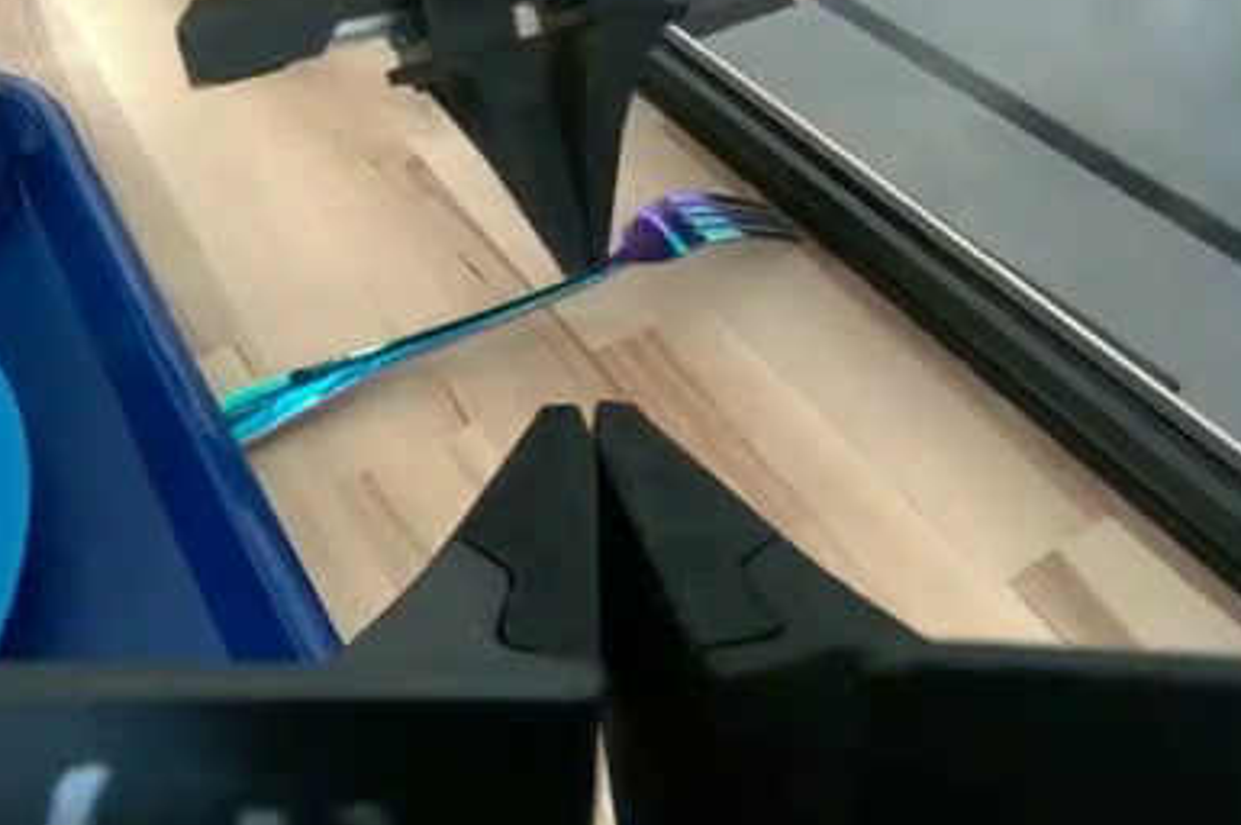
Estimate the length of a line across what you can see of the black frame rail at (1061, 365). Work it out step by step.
Actual size ~ 3.0 cm
Edges: (1025, 414), (1090, 329)
Size in the image = sqrt((1090 - 1025)**2 + (414 - 329)**2) = 107 px
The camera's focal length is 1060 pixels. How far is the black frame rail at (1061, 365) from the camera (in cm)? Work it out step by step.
Depth = focal length * actual size / size in the image = 1060 * 3.0 / 107 = 29.7 cm
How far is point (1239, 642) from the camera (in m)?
0.241
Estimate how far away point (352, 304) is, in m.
0.328
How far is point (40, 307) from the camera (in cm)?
32.6
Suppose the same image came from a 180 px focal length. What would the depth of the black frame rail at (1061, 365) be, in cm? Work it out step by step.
Depth = focal length * actual size / size in the image = 180 * 3.0 / 107 = 5.0 cm
